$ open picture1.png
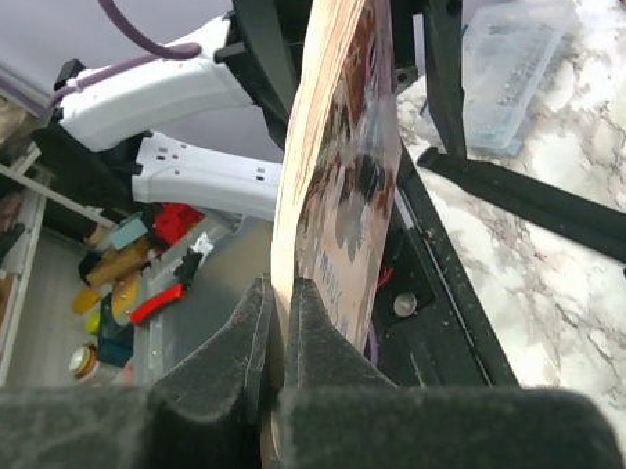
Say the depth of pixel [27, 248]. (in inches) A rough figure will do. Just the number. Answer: 104
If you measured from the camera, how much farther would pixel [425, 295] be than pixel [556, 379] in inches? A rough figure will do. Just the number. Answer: 5
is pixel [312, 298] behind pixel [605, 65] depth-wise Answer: nope
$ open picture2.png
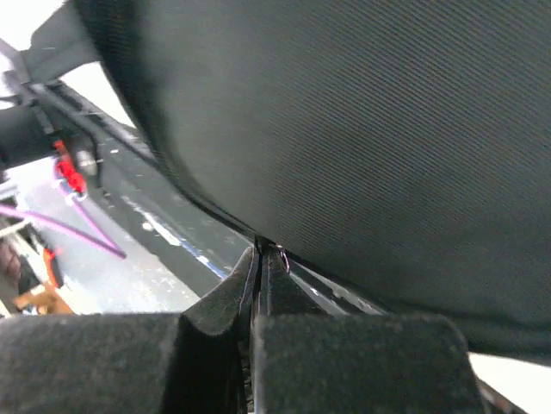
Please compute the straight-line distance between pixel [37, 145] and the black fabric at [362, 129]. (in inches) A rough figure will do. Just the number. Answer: 16
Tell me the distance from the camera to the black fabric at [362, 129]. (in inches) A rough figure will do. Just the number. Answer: 5
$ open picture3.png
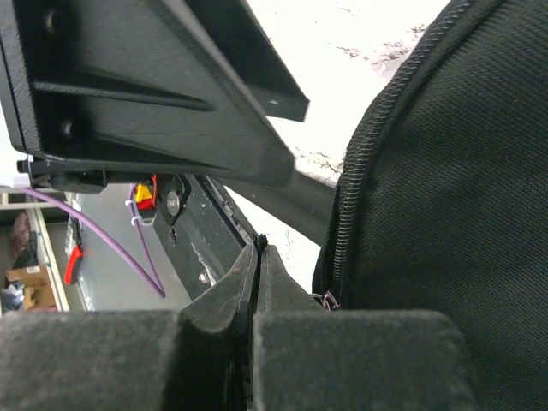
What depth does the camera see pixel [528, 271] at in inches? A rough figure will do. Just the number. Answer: 5
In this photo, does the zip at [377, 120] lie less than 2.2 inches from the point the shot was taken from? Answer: nope
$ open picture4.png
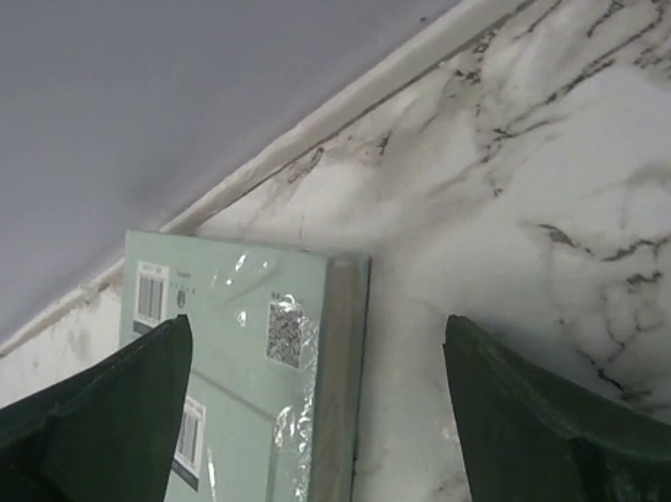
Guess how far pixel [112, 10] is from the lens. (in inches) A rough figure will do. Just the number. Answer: 6
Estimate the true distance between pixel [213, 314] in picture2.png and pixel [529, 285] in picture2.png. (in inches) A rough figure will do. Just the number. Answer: 5
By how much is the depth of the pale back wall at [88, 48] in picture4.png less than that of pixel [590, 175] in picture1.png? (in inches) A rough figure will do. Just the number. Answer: 15
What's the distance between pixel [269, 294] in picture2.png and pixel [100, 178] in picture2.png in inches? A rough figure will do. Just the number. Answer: 14
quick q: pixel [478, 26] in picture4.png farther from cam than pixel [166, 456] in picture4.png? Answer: yep
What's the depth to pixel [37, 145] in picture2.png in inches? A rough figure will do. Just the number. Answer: 15
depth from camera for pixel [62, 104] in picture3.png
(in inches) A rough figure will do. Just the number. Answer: 4
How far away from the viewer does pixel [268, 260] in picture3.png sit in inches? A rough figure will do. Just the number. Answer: 5
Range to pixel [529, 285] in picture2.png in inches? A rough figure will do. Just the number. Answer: 5
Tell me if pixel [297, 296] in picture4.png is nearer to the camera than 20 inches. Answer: yep
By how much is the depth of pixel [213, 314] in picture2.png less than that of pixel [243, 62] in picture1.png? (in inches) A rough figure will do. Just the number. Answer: 13
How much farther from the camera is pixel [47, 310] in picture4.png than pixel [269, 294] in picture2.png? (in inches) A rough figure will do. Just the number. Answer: 13
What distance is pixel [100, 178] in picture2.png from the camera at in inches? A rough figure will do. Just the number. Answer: 15
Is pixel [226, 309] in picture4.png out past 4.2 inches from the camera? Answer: yep
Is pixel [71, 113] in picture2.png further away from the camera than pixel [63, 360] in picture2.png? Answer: yep
